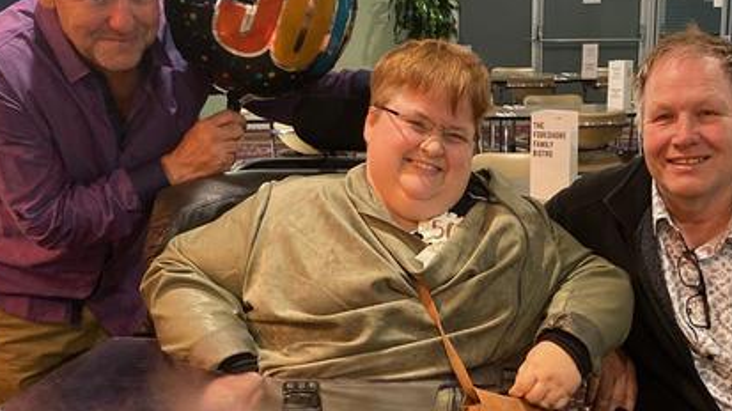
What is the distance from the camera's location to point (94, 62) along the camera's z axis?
1.57 metres

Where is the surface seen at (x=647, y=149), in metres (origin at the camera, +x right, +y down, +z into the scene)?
(0.51, -0.10, 1.47)

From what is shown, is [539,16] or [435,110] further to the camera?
[539,16]

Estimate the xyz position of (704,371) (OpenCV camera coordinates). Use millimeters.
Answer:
(633, 311, 1518)

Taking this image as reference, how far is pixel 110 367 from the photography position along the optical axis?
1.35m

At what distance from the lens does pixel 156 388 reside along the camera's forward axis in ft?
4.11

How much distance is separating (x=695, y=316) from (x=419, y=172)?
1.90 feet

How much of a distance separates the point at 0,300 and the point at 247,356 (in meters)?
0.63

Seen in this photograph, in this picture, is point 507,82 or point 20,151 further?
point 507,82

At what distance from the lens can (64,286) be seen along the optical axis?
65.7 inches

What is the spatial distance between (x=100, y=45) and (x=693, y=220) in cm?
112

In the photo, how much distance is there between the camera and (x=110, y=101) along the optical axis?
1622 millimetres

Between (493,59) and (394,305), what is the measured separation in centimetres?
1051

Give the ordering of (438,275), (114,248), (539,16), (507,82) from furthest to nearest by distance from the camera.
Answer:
1. (539,16)
2. (507,82)
3. (114,248)
4. (438,275)

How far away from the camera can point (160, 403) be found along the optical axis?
3.93 feet

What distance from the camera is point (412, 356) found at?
139cm

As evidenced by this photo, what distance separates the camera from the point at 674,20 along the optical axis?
36.1 ft

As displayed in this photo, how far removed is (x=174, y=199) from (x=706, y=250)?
99 centimetres

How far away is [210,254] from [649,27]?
1106 cm

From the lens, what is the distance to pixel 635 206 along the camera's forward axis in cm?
157

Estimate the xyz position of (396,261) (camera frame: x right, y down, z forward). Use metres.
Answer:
(0.05, 0.10, 1.44)

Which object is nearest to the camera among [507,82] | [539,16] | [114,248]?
[114,248]
